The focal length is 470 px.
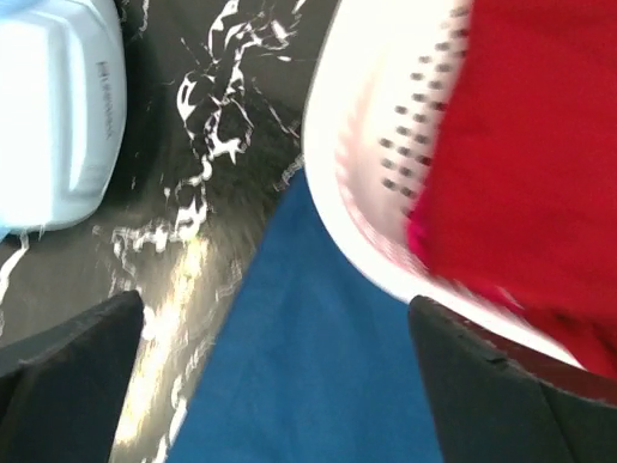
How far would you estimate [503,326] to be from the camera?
207mm

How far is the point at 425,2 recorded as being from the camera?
0.264 metres

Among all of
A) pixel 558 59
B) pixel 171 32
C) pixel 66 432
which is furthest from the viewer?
pixel 171 32

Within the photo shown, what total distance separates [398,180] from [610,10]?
12.8 centimetres

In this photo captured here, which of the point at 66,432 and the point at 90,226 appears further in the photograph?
the point at 90,226

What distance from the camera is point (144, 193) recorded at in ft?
0.950

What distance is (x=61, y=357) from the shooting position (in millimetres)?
92

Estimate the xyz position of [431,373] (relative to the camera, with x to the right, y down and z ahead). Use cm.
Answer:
(3.5, 4.0, 13.2)

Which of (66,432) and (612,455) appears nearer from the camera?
(612,455)

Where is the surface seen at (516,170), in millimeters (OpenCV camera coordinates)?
(105, -31, 242)

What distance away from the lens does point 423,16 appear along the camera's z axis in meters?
0.266

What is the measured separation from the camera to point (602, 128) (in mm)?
239

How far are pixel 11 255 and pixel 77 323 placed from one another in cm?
22.9

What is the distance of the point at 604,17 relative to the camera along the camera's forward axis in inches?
9.18

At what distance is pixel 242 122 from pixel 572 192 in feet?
0.606

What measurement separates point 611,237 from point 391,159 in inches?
4.73

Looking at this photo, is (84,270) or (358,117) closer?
(358,117)

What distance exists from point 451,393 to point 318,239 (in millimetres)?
179

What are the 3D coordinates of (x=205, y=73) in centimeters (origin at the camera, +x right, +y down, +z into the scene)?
(-6.3, -9.7, 28.6)

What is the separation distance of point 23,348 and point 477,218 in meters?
0.205

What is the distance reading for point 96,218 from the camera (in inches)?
11.43

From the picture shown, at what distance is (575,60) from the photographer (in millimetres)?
237

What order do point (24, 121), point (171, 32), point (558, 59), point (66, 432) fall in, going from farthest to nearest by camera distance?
point (171, 32) > point (558, 59) > point (24, 121) > point (66, 432)
